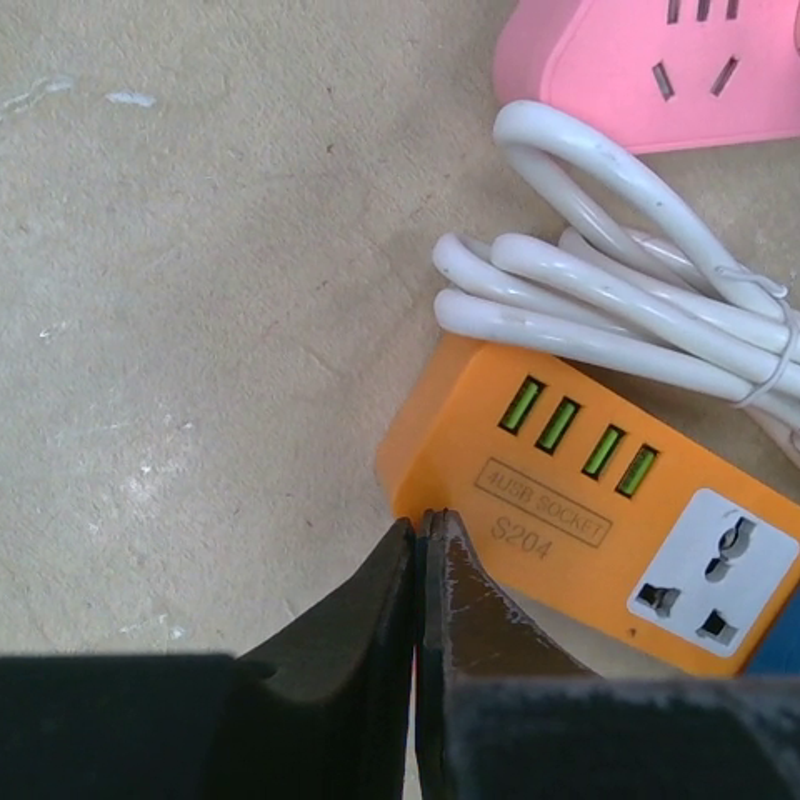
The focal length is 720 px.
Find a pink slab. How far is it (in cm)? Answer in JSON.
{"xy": [595, 57], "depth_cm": 13.5}
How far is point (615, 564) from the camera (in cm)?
16.1
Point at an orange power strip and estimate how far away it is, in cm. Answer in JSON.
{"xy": [625, 529], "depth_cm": 16.0}
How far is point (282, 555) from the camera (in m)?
0.18
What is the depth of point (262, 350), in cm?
16.6
